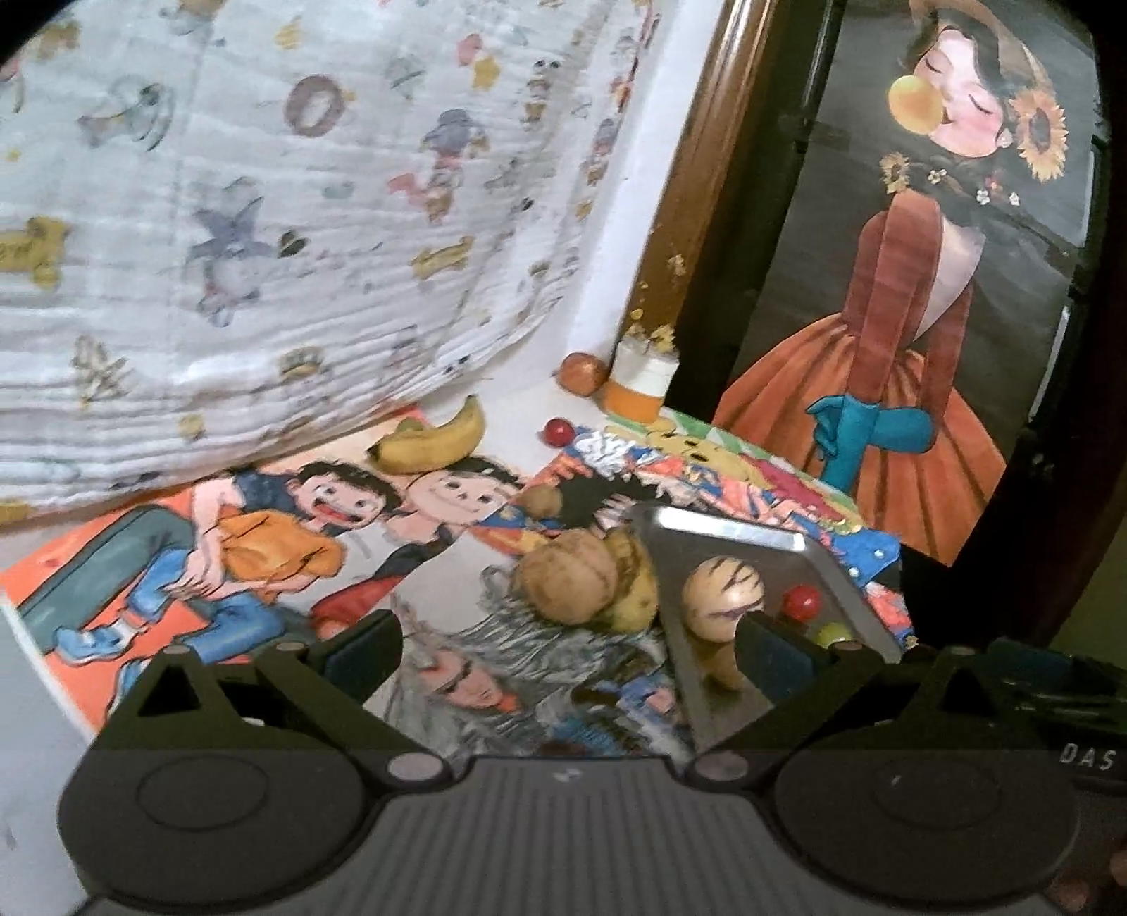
Q: Measuring distance in pixels from the image's bottom edge, which of the brownish round fruit at (569, 577) or the red cherry tomato at (557, 434) is farther?
[A] the red cherry tomato
[B] the brownish round fruit
A: [A]
Q: If a ripple spread out evenly in all directions from the camera, which object would it pass second, the red cherry tomato at (557, 434) or the brownish round fruit at (569, 577)?
[A] the brownish round fruit
[B] the red cherry tomato
A: [B]
Q: If the picture were flipped upside down, would the brownish round fruit at (569, 577) be above the red cherry tomato at (557, 434)?
[A] no
[B] yes
A: [B]
